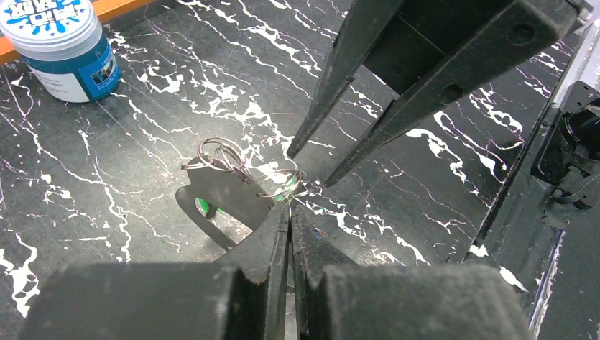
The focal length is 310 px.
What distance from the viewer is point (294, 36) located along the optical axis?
370 mm

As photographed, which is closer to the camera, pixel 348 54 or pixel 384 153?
pixel 348 54

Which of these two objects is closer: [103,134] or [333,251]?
[333,251]

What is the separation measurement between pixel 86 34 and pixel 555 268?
456 millimetres

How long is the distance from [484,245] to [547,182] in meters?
0.125

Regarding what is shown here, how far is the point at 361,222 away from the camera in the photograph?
27.8 cm

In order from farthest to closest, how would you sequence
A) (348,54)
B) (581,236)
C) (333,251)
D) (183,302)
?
(581,236), (348,54), (333,251), (183,302)

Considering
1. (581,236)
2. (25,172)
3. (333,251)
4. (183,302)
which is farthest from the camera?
(581,236)

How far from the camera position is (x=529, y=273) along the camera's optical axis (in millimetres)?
290

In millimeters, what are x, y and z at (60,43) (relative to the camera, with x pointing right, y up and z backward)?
(-176, 93, -224)

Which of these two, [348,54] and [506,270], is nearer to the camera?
[348,54]

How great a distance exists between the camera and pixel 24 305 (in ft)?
0.661

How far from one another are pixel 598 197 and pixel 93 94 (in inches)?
20.97

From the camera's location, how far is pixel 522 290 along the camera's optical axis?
281 mm

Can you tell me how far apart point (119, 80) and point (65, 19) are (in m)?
0.069

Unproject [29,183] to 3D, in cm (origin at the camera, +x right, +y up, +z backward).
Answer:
(-21.2, -1.1, -23.7)

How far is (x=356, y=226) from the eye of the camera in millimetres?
275

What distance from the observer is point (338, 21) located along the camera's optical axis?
399mm

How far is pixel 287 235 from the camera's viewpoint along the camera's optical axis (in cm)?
11.2

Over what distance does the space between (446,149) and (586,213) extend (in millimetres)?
165

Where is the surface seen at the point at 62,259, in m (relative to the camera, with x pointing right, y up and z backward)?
(-0.171, -0.065, -0.218)

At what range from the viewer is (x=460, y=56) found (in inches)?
5.02

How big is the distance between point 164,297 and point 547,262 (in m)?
0.375
